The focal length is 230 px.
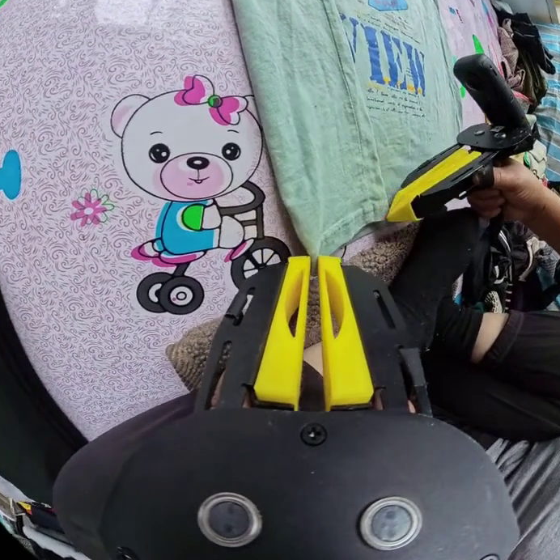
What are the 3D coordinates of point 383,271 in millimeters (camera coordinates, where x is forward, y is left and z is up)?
(267, -129, 10)

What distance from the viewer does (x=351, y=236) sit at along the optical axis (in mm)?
228

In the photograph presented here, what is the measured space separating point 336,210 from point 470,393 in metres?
0.337

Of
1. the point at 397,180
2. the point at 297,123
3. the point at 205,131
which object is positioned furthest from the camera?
the point at 397,180

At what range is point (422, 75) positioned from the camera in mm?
206

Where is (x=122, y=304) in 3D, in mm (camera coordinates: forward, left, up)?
(161, 127, -22)

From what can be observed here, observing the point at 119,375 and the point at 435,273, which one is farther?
the point at 435,273

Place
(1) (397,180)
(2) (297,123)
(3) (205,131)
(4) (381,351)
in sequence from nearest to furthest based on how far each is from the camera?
(4) (381,351) < (3) (205,131) < (2) (297,123) < (1) (397,180)

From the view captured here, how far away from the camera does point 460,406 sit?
243 mm

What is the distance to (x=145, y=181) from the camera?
0.452ft

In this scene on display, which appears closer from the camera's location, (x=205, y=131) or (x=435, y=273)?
(x=205, y=131)

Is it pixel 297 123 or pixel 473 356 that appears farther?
pixel 473 356

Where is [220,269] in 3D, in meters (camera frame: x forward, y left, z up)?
(0.193, 0.051, 0.008)

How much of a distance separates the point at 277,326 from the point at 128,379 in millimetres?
195

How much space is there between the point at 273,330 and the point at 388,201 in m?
0.227

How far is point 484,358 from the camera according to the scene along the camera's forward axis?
25.1 cm

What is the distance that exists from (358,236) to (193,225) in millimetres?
182

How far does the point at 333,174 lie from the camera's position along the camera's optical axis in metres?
0.200

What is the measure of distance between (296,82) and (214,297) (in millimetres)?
204

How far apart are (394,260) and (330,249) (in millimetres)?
116

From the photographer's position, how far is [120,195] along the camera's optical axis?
0.435 ft

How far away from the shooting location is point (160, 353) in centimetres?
19.2

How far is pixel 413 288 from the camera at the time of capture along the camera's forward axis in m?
0.273
